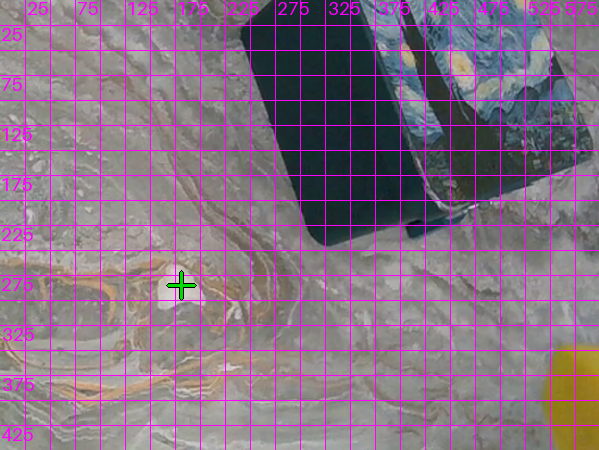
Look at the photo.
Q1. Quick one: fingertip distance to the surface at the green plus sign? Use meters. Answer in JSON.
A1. {"estimate_m": 0.142}

